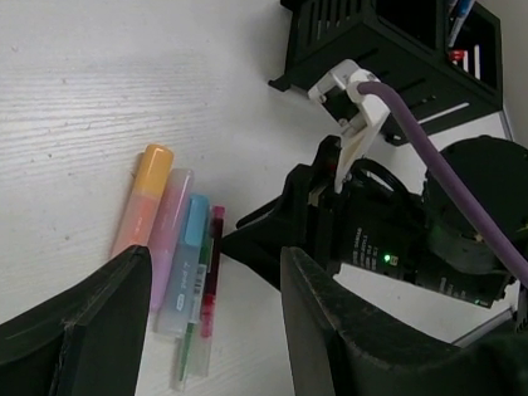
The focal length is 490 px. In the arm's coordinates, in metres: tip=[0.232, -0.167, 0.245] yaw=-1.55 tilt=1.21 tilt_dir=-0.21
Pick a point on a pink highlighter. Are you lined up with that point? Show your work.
Pink highlighter: at (172, 210)
Spot straight below the gripper: (54, 298)
Error right in the picture ≈ 0.081 m
Error up in the picture ≈ 0.069 m
Picture right, in the arm's axes = (cos(yaw), sin(yaw)) = (cos(-1.55), sin(-1.55)) = (0.021, -1.000)
Picture up, in the arm's axes = (-sin(yaw), cos(yaw)) = (1.000, 0.021)
Move = error right * picture right + error up * picture up = 0.081 * (0.021, -1.000) + 0.069 * (1.000, 0.021) = (0.071, -0.080) m
Target = tip + move = (0.232, -0.167) + (0.071, -0.080) = (0.303, -0.247) m
Length of the move = sqrt(0.071^2 + (-0.080)^2) = 0.107 m
Lined up (within 0.02 m)? 0.107 >= 0.02, so no
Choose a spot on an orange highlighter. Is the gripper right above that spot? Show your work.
Orange highlighter: at (156, 162)
Spot straight below the gripper: (54, 298)
Error right in the picture ≈ 0.066 m
Error up in the picture ≈ 0.106 m
Picture right, in the arm's axes = (cos(yaw), sin(yaw)) = (cos(-1.55), sin(-1.55)) = (0.021, -1.000)
Picture up, in the arm's axes = (-sin(yaw), cos(yaw)) = (1.000, 0.021)
Move = error right * picture right + error up * picture up = 0.066 * (0.021, -1.000) + 0.106 * (1.000, 0.021) = (0.107, -0.064) m
Target = tip + move = (0.232, -0.167) + (0.107, -0.064) = (0.339, -0.231) m
Length of the move = sqrt(0.107^2 + (-0.064)^2) = 0.125 m
Lined up (within 0.02 m)? 0.125 >= 0.02, so no
